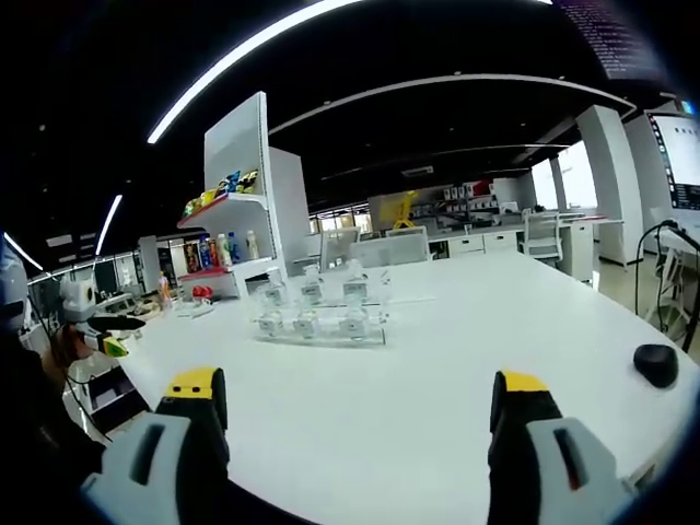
farther from viewpoint pixel x=206, y=377 vs pixel x=236, y=130 = Pixel x=236, y=130
pixel x=230, y=216 camera depth = 1.317 m
camera depth of pixel x=185, y=376 = 0.078 m
Distance (pixel x=209, y=280, pixel x=206, y=377) = 1.262 m
pixel x=209, y=280 observed depth = 1.091 m
farther of pixel x=206, y=267 and pixel x=269, y=444 = Pixel x=206, y=267
